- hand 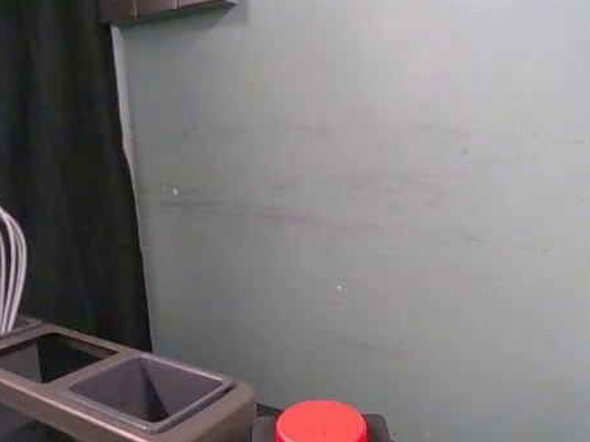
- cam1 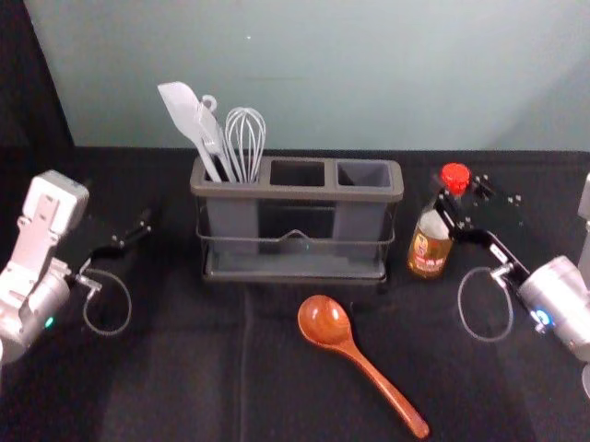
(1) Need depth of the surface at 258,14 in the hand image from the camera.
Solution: 788 millimetres.
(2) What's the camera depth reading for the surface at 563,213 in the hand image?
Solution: 631 millimetres.
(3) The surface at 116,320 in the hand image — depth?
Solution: 955 millimetres.
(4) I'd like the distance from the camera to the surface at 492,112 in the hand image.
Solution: 654 millimetres.
